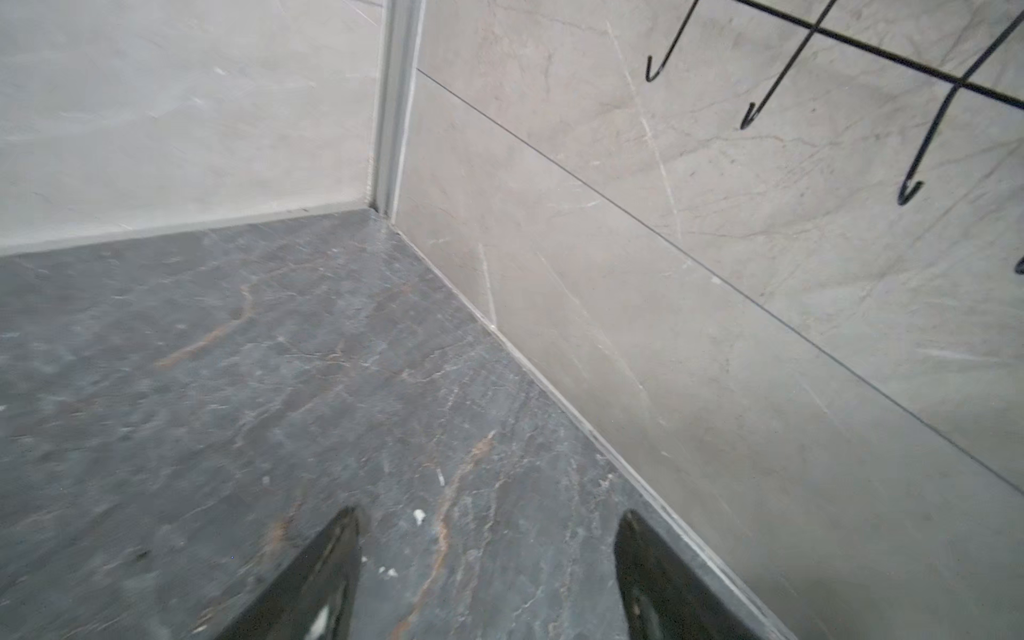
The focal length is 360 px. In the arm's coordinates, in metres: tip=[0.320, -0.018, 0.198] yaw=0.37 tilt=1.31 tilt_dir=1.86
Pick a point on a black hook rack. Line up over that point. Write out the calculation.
Black hook rack: at (831, 33)
Spot straight below the gripper: below the picture
Gap right in the picture ≈ 0.187 m
Gap up in the picture ≈ 0.247 m
Picture right, in the arm's axes = (cos(yaw), sin(yaw)) = (cos(0.37), sin(0.37)) = (0.932, 0.362)
Picture up, in the arm's axes = (-sin(yaw), cos(yaw)) = (-0.362, 0.932)
Move = gap right × picture right + gap up × picture up = 0.187 × (0.932, 0.362) + 0.247 × (-0.362, 0.932) = (0.085, 0.298) m
Goal = tip + move = (0.320, -0.018) + (0.085, 0.298) = (0.405, 0.280) m
Length of the move = √(0.085² + 0.298²) = 0.310 m
Lined up before moving (within 0.02 m)? 0.310 ≥ 0.02, so no
